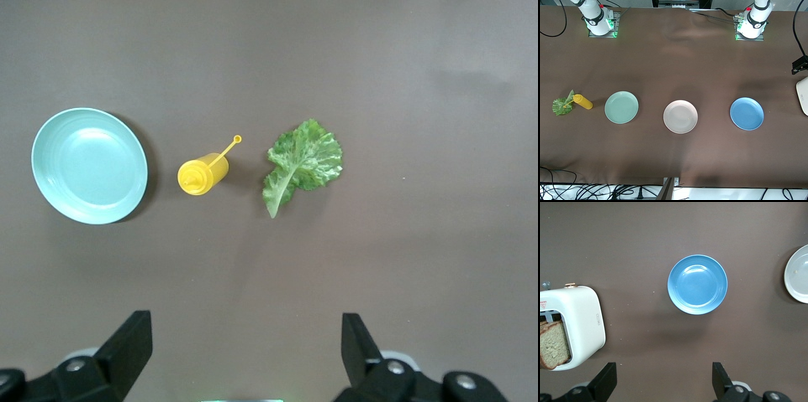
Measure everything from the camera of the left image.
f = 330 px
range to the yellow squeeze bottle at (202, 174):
420 mm
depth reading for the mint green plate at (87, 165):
567 mm
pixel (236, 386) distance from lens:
667 mm
